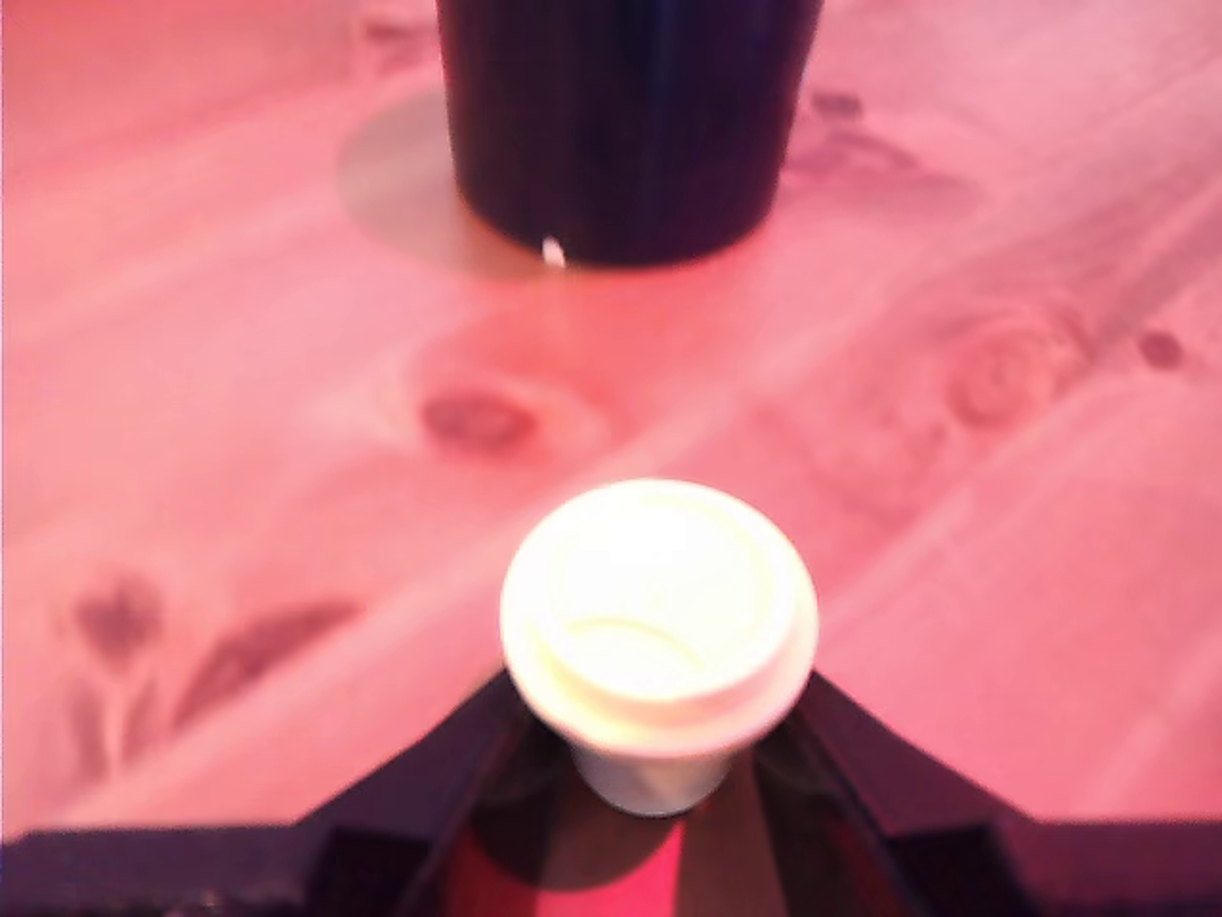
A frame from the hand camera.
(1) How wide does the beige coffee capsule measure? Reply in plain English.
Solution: About 1.4 inches, judging by the image.
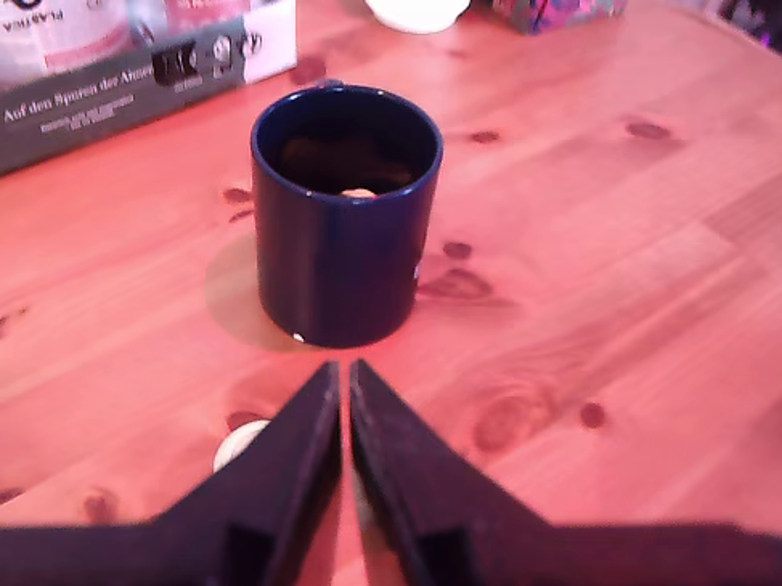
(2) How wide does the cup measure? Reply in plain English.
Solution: About 3.0 inches, judging by the image.
